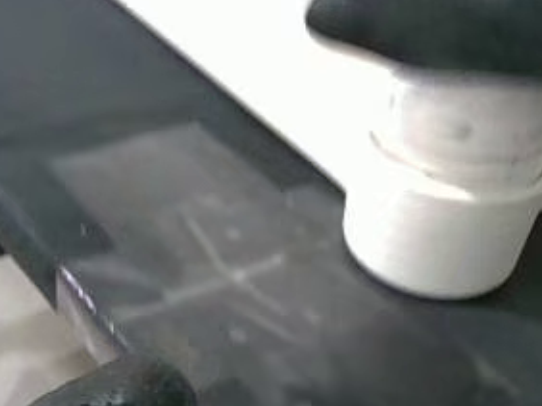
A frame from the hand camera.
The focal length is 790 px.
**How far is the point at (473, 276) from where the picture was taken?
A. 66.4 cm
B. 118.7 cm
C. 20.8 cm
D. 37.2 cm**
C.

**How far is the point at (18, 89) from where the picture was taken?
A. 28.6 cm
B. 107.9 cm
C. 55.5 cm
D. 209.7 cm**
A.

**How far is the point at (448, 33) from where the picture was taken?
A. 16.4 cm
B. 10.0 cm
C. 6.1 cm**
A.

